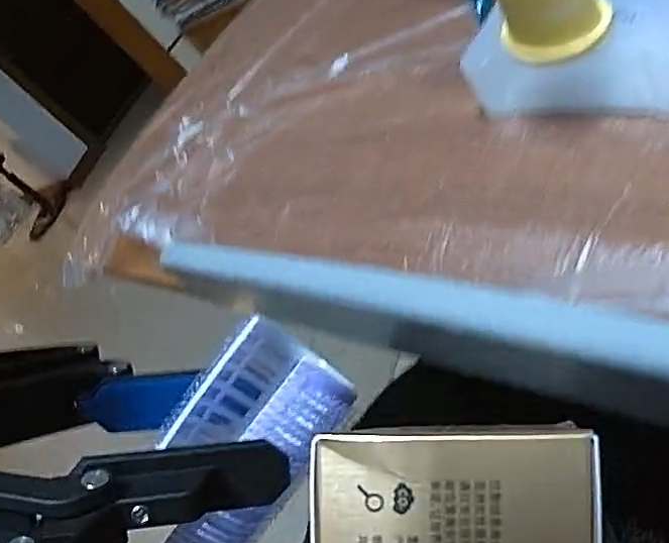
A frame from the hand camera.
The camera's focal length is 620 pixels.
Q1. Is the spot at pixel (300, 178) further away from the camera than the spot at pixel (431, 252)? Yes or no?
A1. yes

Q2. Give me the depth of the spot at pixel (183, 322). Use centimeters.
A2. 164.6 centimetres

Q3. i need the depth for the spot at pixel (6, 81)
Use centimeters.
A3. 285.3 centimetres

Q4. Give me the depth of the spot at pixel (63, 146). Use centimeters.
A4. 318.8 centimetres

